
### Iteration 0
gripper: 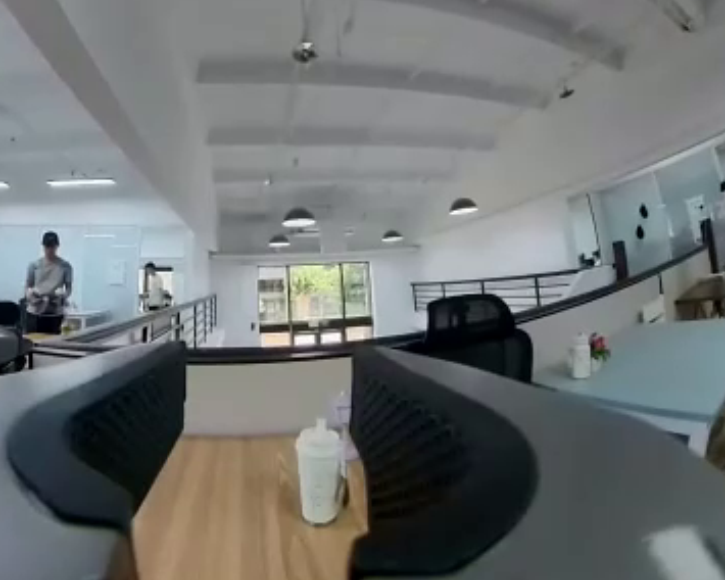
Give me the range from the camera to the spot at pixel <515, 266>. approximately 6.37 meters
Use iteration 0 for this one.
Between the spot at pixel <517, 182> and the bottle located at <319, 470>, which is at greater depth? the spot at pixel <517, 182>
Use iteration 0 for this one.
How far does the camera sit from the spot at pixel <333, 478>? approximately 0.59 meters

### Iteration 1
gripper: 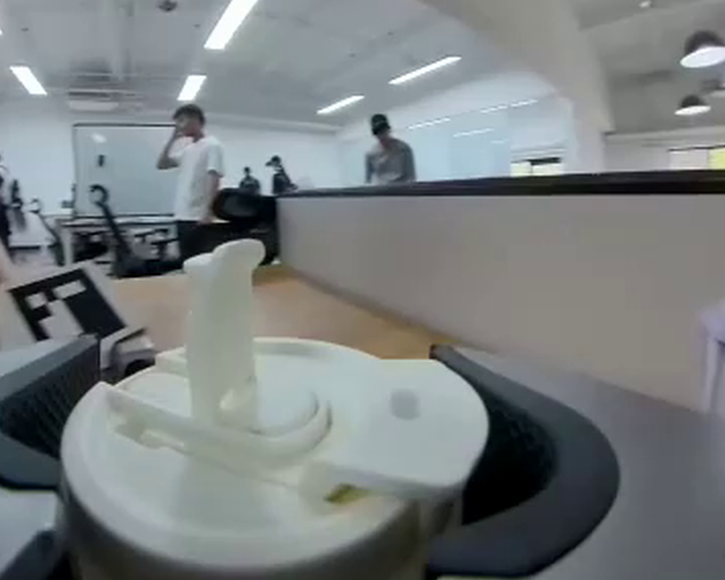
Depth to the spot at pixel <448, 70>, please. approximately 4.92 meters
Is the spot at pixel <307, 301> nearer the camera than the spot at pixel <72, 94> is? yes
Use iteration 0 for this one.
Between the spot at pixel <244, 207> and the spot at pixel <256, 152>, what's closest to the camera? the spot at pixel <256, 152>
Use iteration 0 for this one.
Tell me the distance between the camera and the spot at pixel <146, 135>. approximately 1.49 meters
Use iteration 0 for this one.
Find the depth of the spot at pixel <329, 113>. approximately 4.20 meters
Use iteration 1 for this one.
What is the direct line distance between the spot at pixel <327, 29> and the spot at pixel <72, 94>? approximately 4.74 meters
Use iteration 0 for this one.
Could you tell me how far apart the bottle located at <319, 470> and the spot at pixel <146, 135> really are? approximately 2.06 meters
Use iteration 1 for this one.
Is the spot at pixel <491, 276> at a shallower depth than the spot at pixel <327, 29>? yes
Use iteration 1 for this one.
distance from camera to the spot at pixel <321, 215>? approximately 0.83 meters
